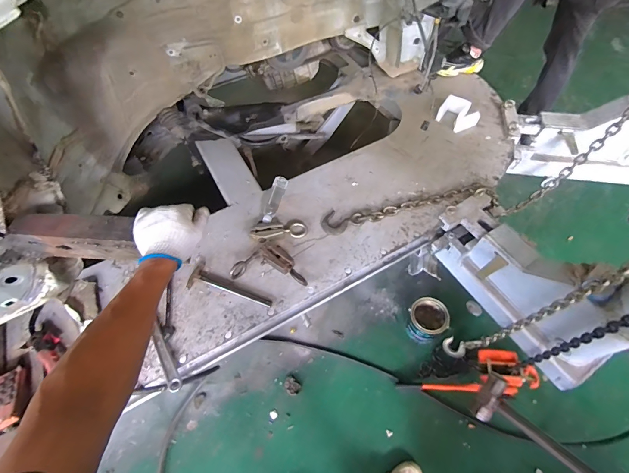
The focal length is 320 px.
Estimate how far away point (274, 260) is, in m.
1.097
